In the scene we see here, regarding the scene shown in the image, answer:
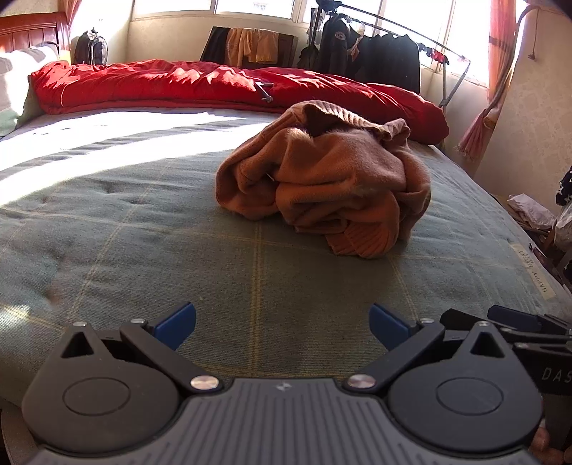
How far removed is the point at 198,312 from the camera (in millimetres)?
201

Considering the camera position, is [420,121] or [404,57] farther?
[404,57]

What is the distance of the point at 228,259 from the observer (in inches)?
9.93

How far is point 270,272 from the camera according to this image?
25.0 centimetres

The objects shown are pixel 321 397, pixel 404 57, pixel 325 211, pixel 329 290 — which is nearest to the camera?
pixel 321 397

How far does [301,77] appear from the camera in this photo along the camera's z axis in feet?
2.941

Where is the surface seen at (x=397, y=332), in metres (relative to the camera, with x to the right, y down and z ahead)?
(0.047, 0.037, 0.098)

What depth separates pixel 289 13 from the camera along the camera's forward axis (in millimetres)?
1802

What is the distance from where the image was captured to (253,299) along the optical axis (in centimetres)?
22.2

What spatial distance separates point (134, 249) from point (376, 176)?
24.8cm

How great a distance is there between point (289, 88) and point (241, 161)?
65.2 cm

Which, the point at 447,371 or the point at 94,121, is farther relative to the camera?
the point at 94,121

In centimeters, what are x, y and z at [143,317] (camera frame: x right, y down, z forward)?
(-11.0, 6.0, 18.4)

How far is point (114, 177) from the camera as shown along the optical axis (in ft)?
1.108

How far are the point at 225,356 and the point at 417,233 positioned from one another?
315mm

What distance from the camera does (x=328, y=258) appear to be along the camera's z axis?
28.2 cm

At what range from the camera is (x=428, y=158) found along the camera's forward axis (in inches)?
29.89

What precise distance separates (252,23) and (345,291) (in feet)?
8.336

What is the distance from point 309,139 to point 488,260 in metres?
0.360

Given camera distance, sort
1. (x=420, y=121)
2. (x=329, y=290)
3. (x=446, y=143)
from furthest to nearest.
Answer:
(x=446, y=143) > (x=420, y=121) > (x=329, y=290)

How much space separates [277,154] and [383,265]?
169 millimetres

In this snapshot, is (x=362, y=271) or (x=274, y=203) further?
(x=274, y=203)

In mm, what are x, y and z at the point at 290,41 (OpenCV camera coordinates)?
(56, -1435, 1523)
